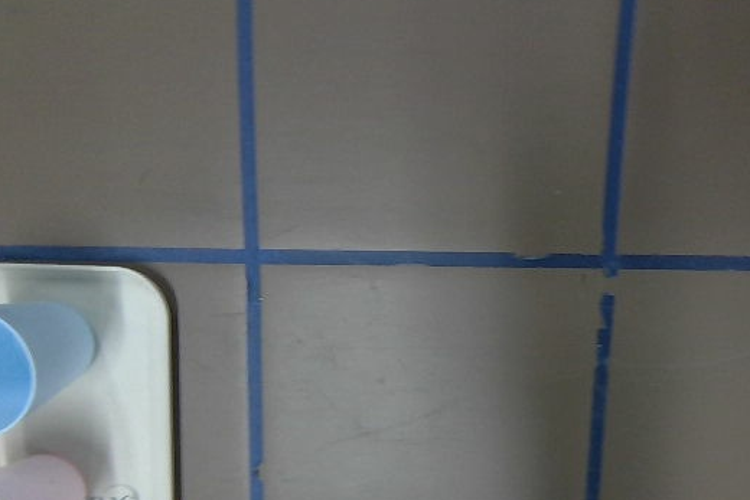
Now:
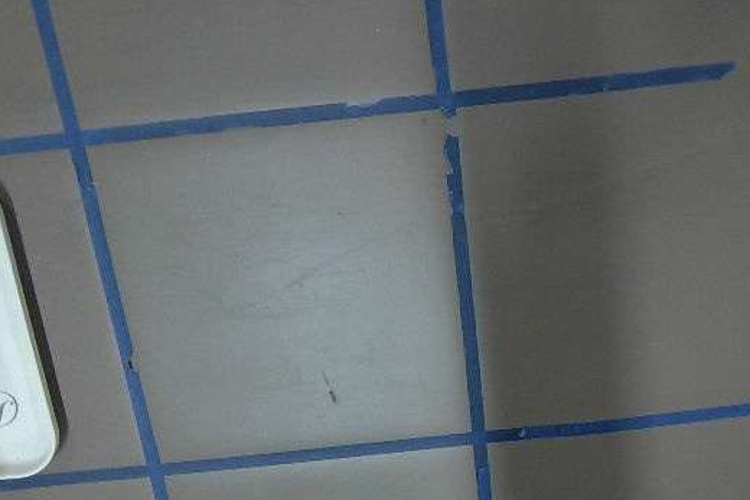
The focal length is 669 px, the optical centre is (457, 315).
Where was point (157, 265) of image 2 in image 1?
[299, 382]
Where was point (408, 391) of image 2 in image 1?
out of view
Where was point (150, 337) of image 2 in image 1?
[280, 449]
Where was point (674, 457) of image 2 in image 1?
out of view
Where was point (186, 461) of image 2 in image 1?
out of view
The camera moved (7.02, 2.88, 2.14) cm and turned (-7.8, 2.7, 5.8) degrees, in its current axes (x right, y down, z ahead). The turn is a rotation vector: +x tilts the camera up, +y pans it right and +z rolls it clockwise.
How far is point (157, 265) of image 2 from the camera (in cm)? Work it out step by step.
In image 1: (299, 382)
Lens distortion: small
Corrected for the turn = (299, 382) rotated by (7.8, -2.7, -5.8) degrees = (269, 308)
Shift in x = 269 - 157 = 112 px
Pixels from centre = 269 - 457 = -188 px
Depth = (focal length * move right - pixels from centre * move ahead) / shift = (669 * 7.02 - (-188) * 2.14) / 112 = (4696.38 - (-402.32)) / 112 = 5098.7 / 112 = 45.5 cm
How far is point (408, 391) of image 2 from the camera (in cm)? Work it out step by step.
In image 1: out of view, so can't triangulate
Depth ≈ 48.5 cm
